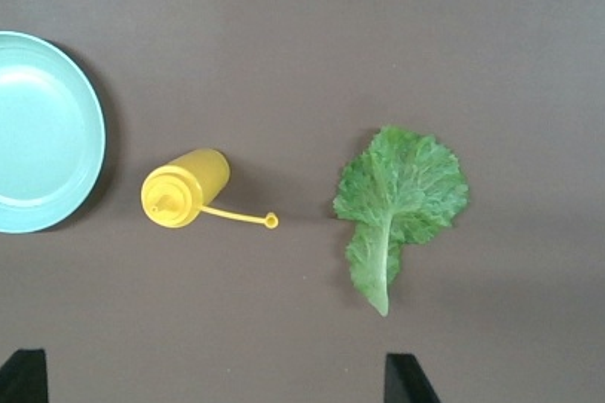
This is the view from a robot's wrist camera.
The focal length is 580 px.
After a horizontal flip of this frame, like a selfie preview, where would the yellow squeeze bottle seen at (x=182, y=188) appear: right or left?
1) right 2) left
1) right

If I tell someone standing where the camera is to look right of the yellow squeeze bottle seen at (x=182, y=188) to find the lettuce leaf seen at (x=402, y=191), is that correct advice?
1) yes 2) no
1) yes

